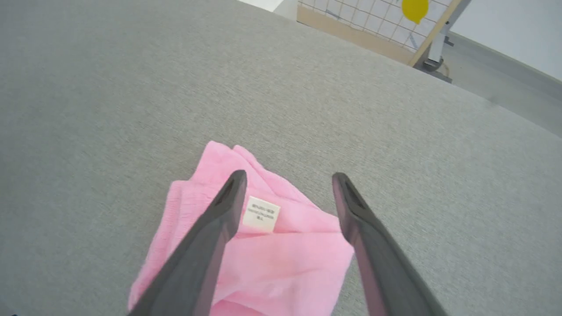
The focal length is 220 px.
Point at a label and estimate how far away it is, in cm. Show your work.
Position in the image: (261, 213)
Opposite edges: (256, 228), (265, 201)
Span in pixels = √((265 − 256)² + (228 − 201)²) = 28 px
Real span ≈ 2.3 cm
Depth = focal length × real span ÷ span in pixels = 220 × 2.3 ÷ 28 = 18.1 cm
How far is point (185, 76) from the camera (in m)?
0.265
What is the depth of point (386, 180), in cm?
22.3
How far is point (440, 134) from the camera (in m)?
0.249
